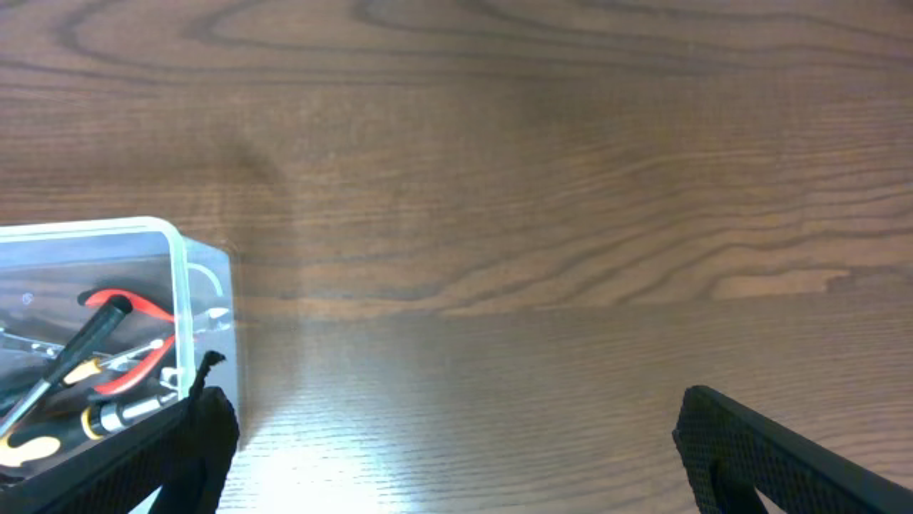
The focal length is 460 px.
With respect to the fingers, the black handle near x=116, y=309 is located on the left.
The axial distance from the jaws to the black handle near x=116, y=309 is 0.22 m.
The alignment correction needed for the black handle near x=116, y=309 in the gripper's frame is 0.25 m to the left and 0.11 m down.
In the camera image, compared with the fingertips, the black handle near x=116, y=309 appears higher.
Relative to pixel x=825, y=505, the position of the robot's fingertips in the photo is higher.
